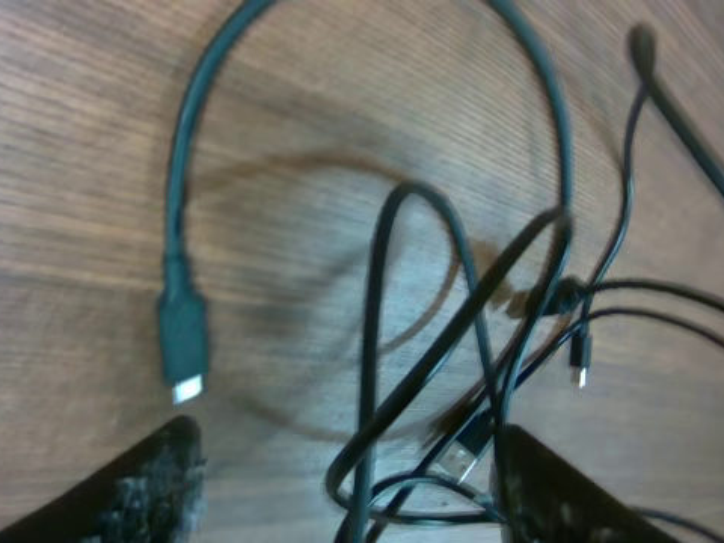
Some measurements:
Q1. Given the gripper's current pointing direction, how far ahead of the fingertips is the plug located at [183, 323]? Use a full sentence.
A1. The approach depth from the fingertips to the plug located at [183, 323] is about 4.0 cm.

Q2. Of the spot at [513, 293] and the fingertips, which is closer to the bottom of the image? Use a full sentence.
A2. The fingertips are nearer the bottom of the image than the spot at [513, 293].

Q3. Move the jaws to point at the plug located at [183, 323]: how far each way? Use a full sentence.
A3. In the wrist camera view, aligning the jaws with the plug located at [183, 323] takes a move of 4.5 cm left and 0.3 cm up.

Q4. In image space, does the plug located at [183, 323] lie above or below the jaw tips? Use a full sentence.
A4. In the camera image, the plug located at [183, 323] is above the jaw tips.

